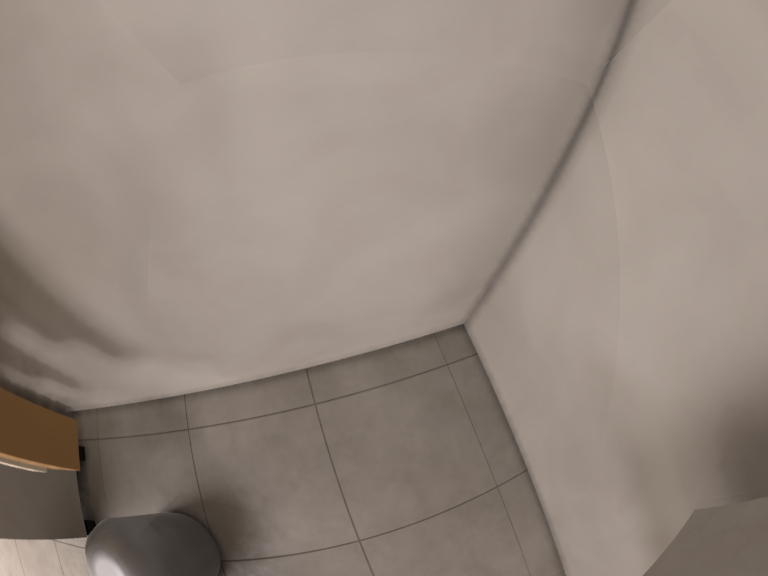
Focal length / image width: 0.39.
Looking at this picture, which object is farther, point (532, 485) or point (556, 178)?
point (532, 485)

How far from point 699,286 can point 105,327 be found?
127.5 cm

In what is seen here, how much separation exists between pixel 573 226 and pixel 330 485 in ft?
3.62

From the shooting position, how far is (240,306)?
25.92 inches

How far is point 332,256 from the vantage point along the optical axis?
0.62 m

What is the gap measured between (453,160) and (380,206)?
161 mm

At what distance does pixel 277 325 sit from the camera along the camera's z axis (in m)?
0.79

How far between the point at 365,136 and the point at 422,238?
31.0 cm

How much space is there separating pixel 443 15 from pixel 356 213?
0.37 meters

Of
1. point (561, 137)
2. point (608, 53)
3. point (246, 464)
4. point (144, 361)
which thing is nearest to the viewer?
point (608, 53)

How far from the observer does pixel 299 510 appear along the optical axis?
0.83 meters

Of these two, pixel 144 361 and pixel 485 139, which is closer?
pixel 485 139

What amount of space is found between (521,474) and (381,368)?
0.73 meters

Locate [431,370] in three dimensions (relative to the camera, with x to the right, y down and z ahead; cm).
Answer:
(19.1, 33.2, 117.1)

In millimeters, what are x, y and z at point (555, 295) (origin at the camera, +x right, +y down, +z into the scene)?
(464, 20, 724)

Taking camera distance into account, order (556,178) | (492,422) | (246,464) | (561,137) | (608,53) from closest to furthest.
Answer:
(608,53) → (561,137) → (556,178) → (246,464) → (492,422)

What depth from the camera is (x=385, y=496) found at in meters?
0.89

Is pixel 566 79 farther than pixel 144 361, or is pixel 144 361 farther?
pixel 144 361

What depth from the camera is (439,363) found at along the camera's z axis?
3.902 ft

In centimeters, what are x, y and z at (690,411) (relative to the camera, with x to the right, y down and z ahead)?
(61.6, 24.8, 33.9)

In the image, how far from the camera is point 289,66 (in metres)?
0.28

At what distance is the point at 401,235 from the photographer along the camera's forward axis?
0.64 meters

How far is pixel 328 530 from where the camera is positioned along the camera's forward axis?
2.631 feet
